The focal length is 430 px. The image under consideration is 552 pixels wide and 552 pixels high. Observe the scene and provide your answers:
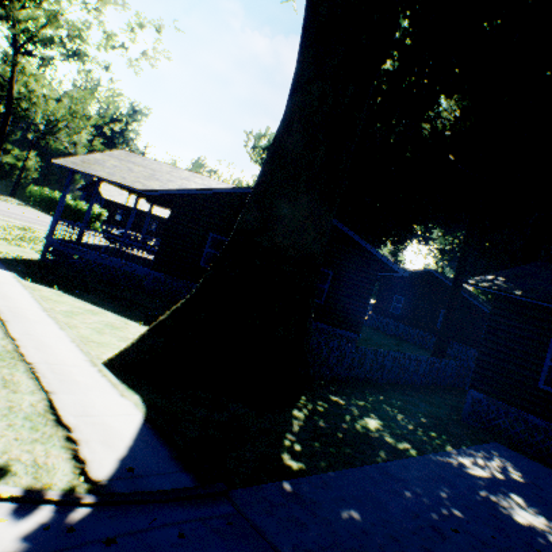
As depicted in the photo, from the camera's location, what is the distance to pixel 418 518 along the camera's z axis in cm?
686

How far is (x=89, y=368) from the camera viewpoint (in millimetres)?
9237

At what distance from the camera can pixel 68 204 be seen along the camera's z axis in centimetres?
6123

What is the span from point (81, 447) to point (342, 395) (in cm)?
823

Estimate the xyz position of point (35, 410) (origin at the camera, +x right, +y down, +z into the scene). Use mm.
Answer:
(-3395, 1932, 6951)

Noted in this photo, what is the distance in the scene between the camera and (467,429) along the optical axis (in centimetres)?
1321

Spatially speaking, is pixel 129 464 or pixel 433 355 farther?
pixel 433 355

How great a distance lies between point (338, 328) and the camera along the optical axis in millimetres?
20280

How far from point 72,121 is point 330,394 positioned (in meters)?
76.8

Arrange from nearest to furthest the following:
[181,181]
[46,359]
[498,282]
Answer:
[46,359] < [498,282] < [181,181]

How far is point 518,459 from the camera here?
11531 mm

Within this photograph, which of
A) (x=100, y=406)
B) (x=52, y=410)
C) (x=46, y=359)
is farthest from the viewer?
(x=46, y=359)

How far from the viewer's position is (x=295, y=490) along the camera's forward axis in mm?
6773

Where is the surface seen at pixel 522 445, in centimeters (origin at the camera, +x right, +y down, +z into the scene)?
(765, 522, 1269)

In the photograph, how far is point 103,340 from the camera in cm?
1177

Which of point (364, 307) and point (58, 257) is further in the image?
point (58, 257)

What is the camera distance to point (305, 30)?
36.9ft

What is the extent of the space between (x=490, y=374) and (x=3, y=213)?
139ft

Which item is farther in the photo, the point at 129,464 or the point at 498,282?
the point at 498,282

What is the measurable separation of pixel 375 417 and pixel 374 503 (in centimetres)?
487

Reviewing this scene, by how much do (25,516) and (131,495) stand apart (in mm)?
1053

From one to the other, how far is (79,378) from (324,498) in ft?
16.2

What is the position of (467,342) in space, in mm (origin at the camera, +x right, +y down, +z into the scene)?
(15622, 5413, 33460)
